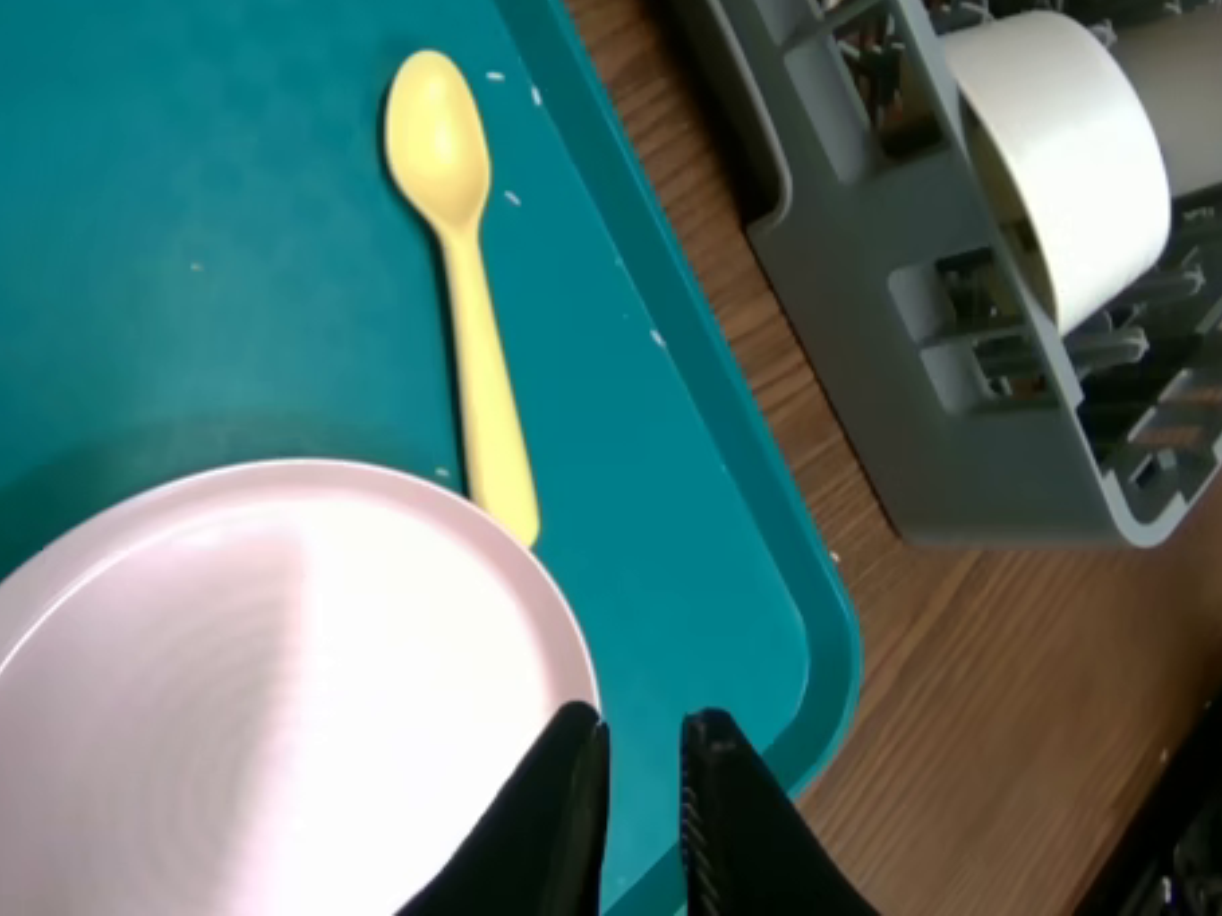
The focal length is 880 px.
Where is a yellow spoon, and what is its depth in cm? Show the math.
Position in the image: (439, 151)
Edges: (416, 55), (519, 539)
Apparent span = √((519 − 416)² + (539 − 55)²) = 495 px
Physical span ≈ 15.5 cm
Depth = focal length × physical span / apparent span = 880 × 15.5 / 495 = 27.6 cm
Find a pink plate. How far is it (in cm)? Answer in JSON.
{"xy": [218, 726], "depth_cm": 24.3}
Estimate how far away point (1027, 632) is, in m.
0.434
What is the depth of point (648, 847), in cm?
31.7
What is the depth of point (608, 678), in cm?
31.0
